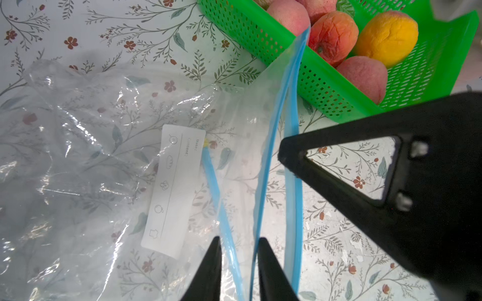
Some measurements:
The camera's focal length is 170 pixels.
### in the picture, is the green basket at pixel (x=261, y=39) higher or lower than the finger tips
higher

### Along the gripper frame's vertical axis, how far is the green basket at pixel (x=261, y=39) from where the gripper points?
up by 0.109 metres

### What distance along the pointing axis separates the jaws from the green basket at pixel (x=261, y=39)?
0.188 metres

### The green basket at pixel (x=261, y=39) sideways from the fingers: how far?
right by 0.026 metres

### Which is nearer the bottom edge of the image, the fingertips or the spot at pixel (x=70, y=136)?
the fingertips

